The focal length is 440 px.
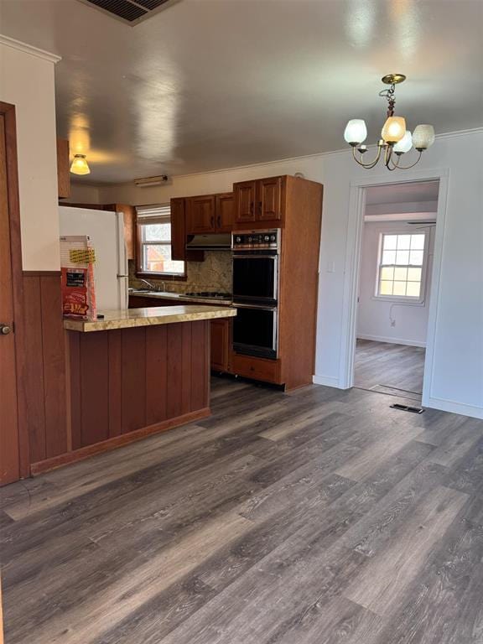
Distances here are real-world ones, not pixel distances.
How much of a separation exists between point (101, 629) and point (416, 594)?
4.16 ft

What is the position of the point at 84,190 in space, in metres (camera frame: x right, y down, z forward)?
(-2.57, -2.14, 7.24)

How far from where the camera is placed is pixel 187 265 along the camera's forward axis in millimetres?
6273

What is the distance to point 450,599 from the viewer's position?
1833mm

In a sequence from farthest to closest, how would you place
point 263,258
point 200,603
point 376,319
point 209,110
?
1. point 376,319
2. point 263,258
3. point 209,110
4. point 200,603

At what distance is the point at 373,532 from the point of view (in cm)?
228

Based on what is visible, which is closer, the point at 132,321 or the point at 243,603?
the point at 243,603

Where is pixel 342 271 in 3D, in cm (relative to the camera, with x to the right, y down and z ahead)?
(108, -54, 472)

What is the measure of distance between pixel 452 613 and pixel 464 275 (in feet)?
9.68

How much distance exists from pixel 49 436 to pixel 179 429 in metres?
1.04

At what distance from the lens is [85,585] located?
186cm

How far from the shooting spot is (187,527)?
2.28 m

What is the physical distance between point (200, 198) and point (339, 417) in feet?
10.6

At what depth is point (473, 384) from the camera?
4.00 metres

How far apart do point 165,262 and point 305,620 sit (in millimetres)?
5561

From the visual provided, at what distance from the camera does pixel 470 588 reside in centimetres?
190

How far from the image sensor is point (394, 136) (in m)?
2.65

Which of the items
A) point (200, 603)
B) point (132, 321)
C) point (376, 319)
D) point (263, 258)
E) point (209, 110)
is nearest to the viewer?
point (200, 603)

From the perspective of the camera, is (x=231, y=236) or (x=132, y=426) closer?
(x=132, y=426)

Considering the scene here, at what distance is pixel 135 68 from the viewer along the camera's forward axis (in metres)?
2.71

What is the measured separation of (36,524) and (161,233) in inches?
197

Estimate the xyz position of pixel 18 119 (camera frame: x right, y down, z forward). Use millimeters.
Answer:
(-1256, -1142, 2502)

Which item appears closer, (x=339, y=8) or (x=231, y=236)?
(x=339, y=8)
